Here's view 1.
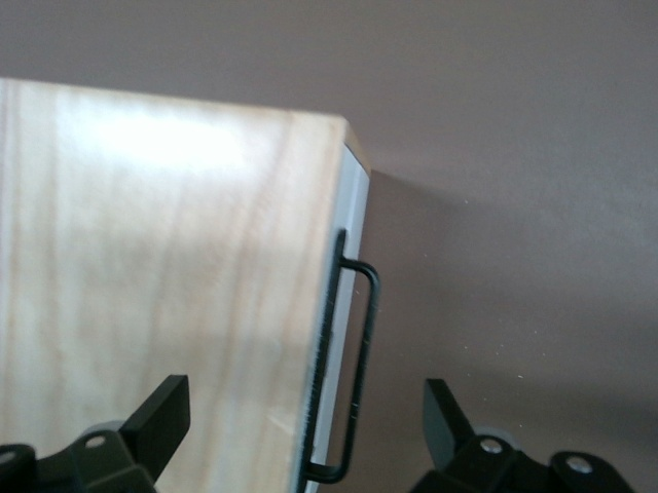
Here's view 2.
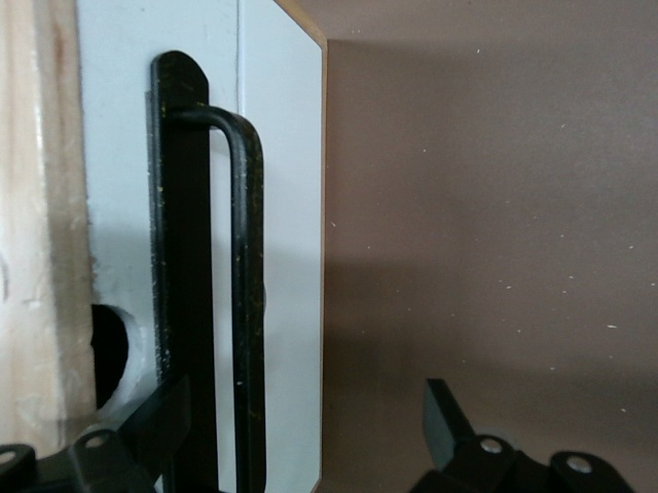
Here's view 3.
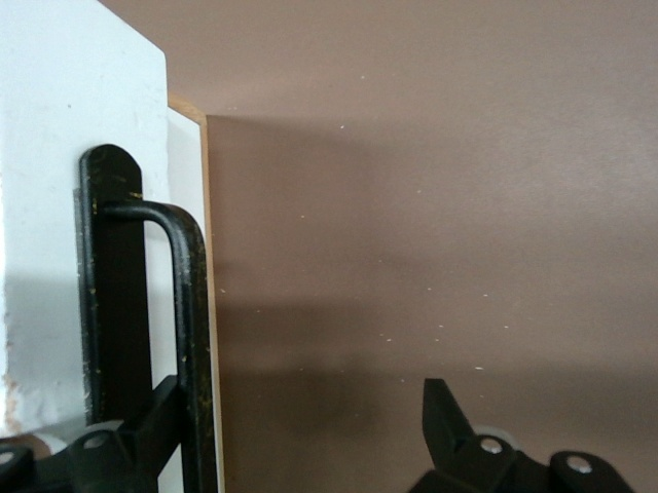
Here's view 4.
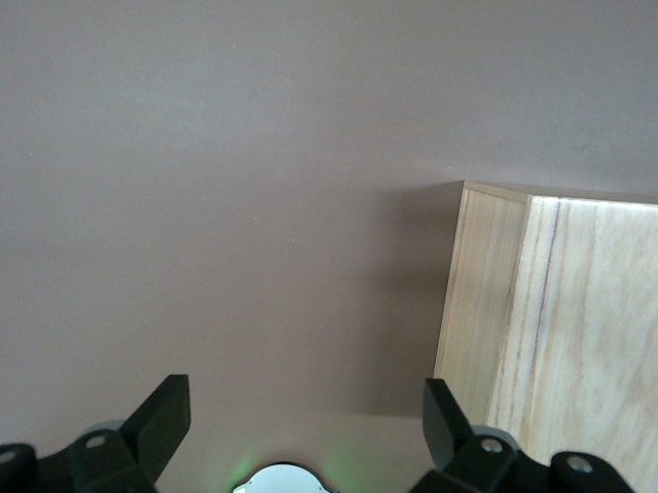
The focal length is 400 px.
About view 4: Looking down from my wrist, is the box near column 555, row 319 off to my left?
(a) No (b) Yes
(a)
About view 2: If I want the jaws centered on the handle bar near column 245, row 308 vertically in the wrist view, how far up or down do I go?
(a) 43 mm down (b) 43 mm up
(b)
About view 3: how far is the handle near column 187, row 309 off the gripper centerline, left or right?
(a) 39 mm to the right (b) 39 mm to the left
(b)
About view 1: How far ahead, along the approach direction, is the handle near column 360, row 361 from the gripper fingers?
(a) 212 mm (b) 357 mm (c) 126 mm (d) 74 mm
(c)
